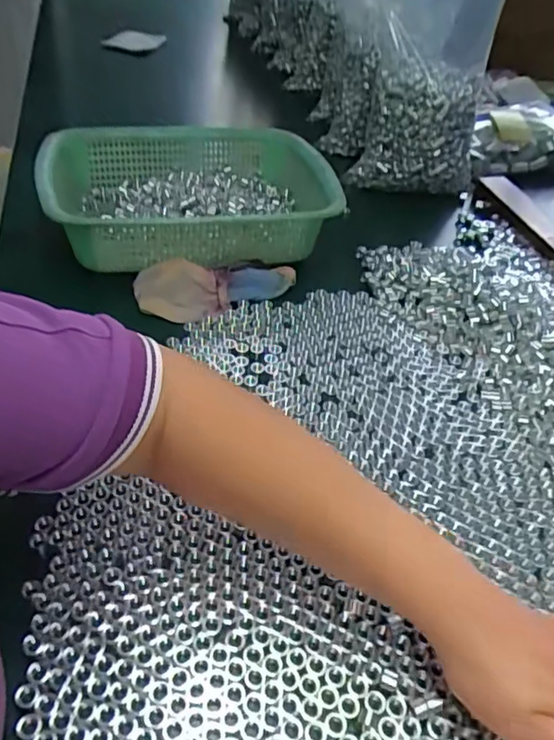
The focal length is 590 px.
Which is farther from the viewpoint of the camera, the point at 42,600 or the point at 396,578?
the point at 42,600

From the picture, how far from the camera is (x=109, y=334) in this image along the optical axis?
1.036 ft

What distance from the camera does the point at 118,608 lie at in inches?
14.07

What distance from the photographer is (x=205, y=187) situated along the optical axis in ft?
2.25

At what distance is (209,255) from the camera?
1.978ft

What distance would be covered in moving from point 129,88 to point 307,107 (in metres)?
0.48

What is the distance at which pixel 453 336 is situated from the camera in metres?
0.57

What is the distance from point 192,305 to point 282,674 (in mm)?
352

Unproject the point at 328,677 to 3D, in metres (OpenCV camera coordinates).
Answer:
(0.030, 0.177, 0.339)

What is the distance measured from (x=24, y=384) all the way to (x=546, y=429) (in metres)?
0.41

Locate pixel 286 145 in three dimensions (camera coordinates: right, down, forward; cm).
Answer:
(1.2, -27.8, 72.9)

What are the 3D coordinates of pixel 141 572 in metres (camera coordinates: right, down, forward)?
(-0.086, 0.129, 0.375)

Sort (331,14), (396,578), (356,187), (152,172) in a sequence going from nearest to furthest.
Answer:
1. (396,578)
2. (152,172)
3. (356,187)
4. (331,14)

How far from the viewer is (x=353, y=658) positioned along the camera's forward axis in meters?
0.35

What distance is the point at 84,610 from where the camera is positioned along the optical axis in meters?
0.36

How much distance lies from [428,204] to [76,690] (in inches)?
28.44

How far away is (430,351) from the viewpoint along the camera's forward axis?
55.7 centimetres

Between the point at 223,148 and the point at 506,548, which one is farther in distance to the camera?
the point at 223,148

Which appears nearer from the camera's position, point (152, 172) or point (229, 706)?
point (229, 706)

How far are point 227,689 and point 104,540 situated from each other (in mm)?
124

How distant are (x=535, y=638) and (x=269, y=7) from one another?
1.52 metres

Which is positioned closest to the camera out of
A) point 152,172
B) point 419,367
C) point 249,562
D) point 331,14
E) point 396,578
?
point 396,578

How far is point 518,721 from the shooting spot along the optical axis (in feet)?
0.94
